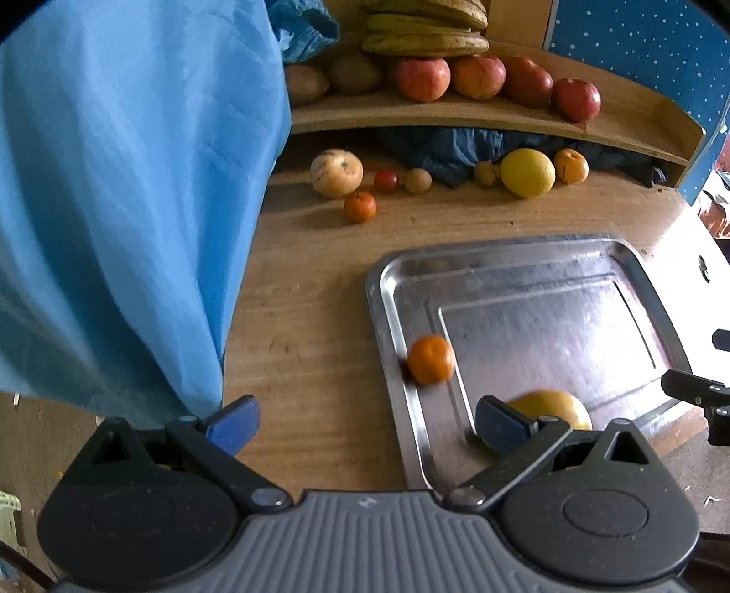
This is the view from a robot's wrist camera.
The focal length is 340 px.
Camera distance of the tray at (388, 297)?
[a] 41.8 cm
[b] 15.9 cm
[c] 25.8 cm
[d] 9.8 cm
c
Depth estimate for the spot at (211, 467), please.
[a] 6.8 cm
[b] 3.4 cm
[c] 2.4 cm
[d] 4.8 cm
a
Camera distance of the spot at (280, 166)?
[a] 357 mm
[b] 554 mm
a
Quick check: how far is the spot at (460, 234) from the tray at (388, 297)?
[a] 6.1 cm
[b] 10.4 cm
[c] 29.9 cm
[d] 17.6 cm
b
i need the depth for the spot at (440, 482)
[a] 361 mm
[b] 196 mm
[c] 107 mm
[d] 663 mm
b
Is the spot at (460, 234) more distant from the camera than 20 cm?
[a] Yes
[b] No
a
